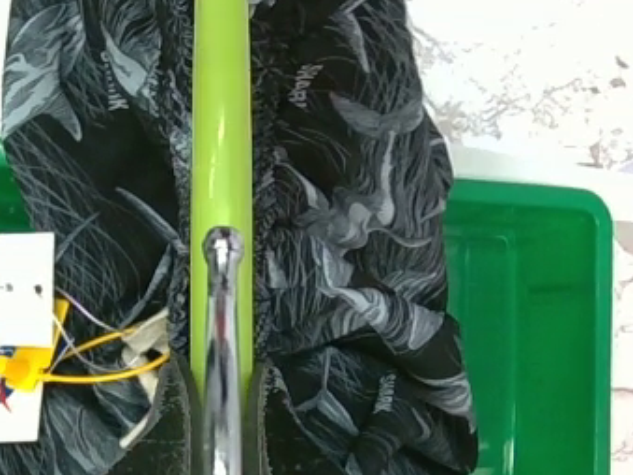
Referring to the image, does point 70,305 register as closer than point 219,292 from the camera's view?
No

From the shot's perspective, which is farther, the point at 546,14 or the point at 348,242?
the point at 546,14

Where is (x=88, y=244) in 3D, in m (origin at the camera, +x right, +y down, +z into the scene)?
(-0.092, 0.003, 0.287)

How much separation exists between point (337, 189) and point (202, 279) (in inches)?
6.47

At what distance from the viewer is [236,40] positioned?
0.497ft

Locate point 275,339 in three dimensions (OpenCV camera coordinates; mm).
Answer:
(-17, 42, 296)

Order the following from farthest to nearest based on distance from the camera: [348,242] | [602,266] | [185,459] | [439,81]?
[439,81] → [602,266] → [348,242] → [185,459]

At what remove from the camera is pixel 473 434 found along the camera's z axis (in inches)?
14.12

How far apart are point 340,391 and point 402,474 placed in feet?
0.17

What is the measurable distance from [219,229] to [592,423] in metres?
0.31

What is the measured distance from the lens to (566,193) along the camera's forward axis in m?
0.38

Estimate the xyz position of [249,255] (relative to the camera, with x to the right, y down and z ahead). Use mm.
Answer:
(-13, 3, 137)

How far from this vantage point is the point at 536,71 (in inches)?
18.16

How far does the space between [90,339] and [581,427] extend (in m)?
0.26

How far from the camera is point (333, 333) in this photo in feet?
1.01

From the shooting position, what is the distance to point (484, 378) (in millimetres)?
426

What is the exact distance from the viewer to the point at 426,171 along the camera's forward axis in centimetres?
32.6

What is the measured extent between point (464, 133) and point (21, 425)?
291mm

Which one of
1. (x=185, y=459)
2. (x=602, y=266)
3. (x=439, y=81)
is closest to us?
(x=185, y=459)

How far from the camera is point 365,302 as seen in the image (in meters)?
0.31

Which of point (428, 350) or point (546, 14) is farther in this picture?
point (546, 14)

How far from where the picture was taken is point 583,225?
0.40 metres

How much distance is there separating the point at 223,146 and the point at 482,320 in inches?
12.40
